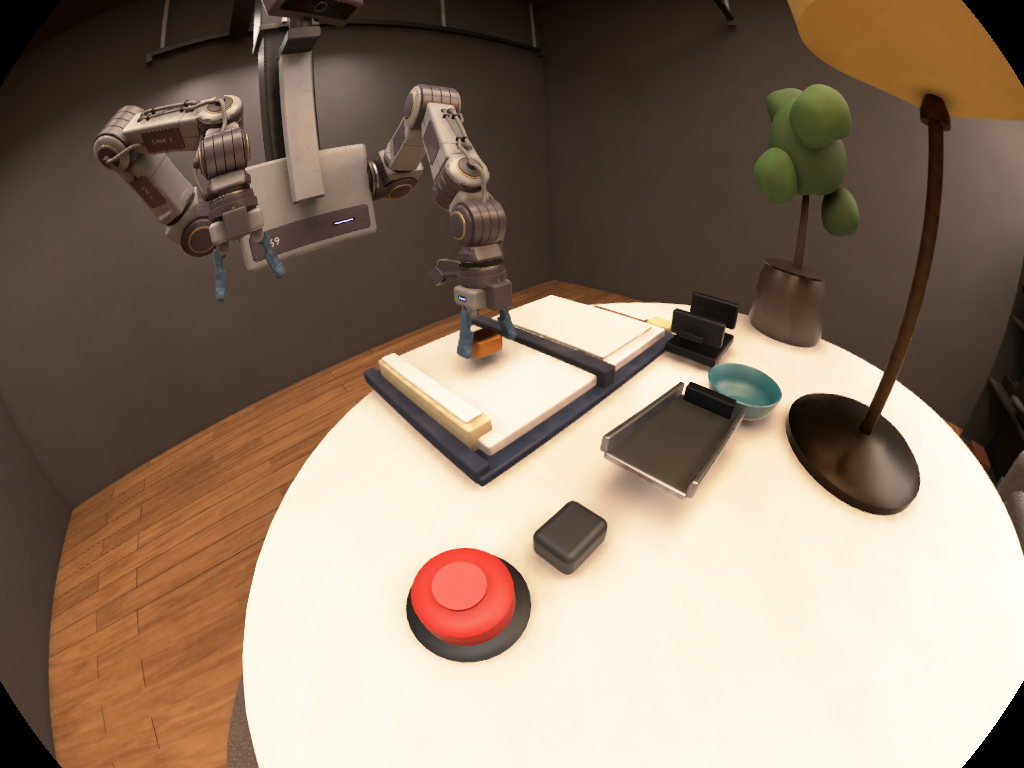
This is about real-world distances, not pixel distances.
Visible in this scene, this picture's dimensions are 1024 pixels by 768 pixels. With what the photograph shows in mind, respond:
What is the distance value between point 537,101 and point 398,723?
3811 millimetres

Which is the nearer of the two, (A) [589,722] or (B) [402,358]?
(A) [589,722]

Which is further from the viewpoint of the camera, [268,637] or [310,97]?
[310,97]

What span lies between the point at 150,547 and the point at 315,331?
1725 mm

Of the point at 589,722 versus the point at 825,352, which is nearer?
the point at 589,722

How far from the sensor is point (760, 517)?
302 mm

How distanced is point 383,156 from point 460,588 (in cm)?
78.7

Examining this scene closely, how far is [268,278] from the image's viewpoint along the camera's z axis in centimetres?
180.6

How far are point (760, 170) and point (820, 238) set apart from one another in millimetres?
2014

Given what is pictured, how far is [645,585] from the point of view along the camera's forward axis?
0.876 feet

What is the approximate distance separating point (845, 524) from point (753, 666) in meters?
0.217

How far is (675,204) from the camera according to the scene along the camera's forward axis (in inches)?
93.02

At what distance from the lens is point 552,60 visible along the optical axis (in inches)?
92.79

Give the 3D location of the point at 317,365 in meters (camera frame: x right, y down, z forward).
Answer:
(-1.372, -0.131, 2.260)

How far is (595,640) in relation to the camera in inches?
9.07

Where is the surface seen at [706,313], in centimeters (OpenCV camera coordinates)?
(38.2, -13.8, 62.0)

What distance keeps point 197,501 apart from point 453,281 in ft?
7.919

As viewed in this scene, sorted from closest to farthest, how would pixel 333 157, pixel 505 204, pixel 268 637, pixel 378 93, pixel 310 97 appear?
1. pixel 268 637
2. pixel 310 97
3. pixel 333 157
4. pixel 378 93
5. pixel 505 204

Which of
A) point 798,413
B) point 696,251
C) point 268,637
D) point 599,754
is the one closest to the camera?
point 599,754

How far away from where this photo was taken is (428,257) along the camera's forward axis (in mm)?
2581

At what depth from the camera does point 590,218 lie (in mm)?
3009

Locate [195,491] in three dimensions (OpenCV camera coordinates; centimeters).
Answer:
(-166.6, 56.6, 129.3)

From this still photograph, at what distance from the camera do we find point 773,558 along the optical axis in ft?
0.846
